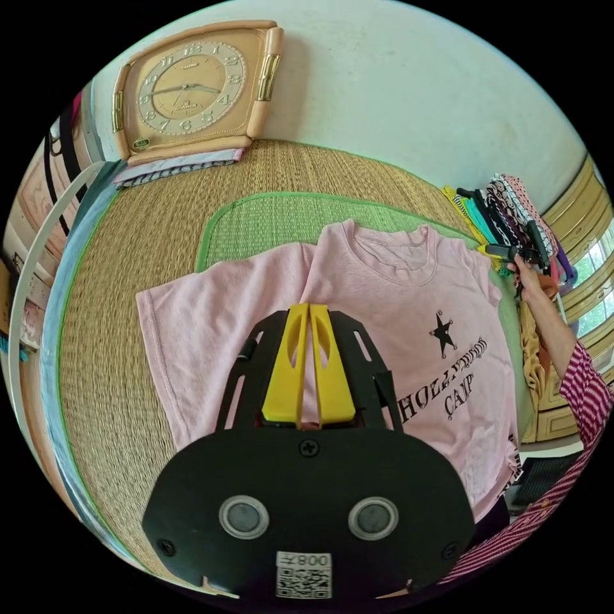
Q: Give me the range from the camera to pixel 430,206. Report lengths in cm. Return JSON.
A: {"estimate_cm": 39.0}
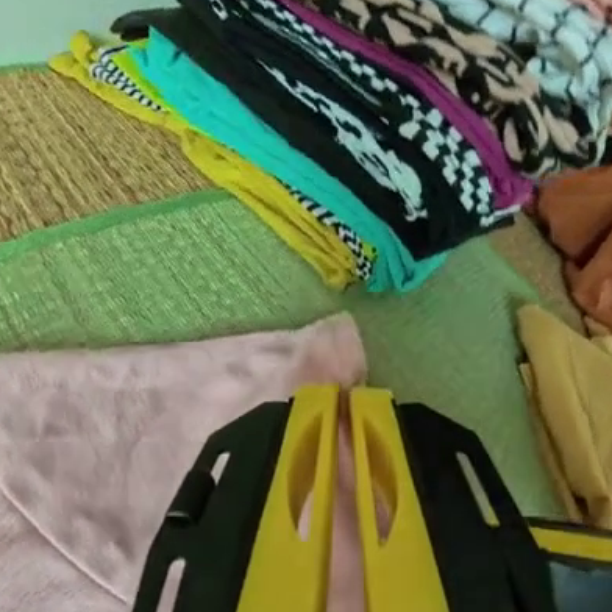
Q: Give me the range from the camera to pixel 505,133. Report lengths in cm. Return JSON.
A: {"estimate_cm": 24.4}
